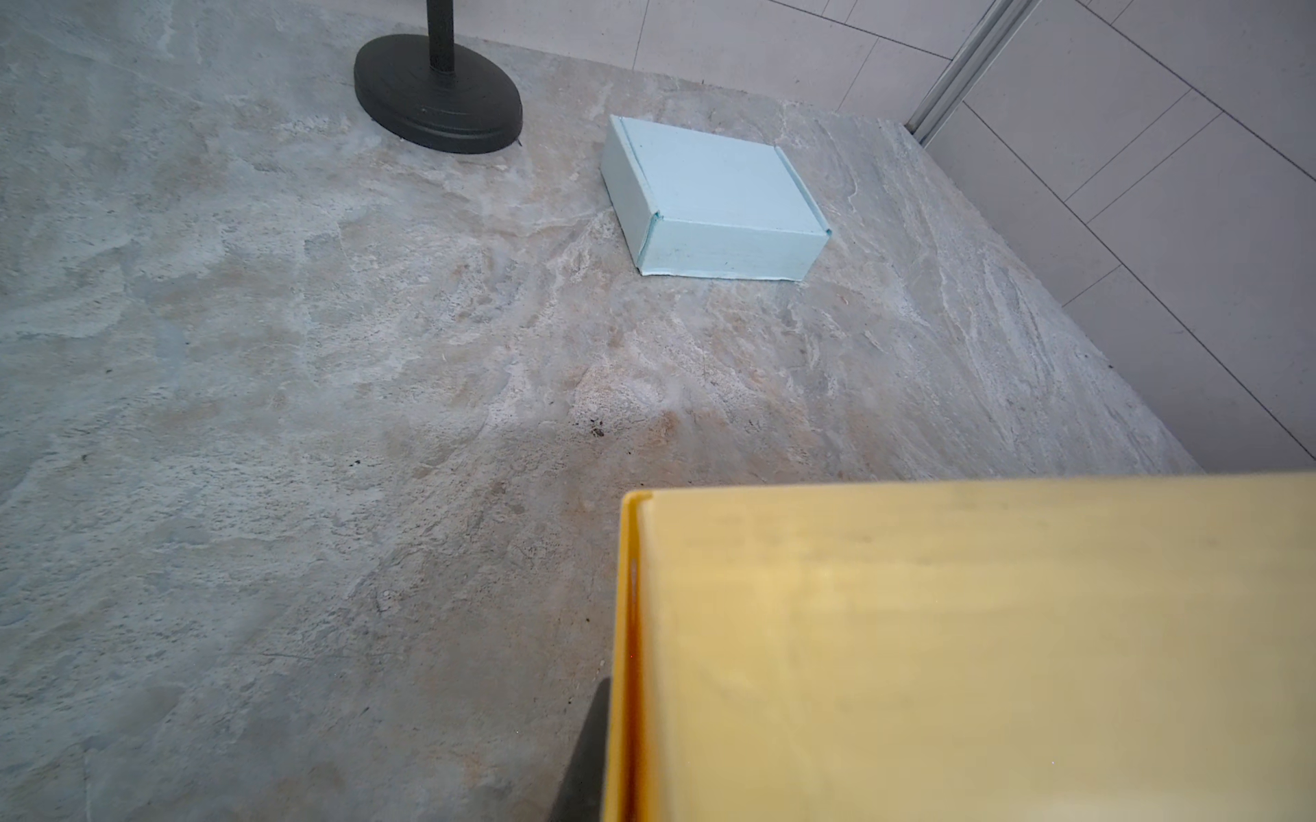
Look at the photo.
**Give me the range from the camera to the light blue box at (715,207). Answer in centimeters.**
About 32.0 cm

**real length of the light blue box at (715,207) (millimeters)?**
About 172 mm

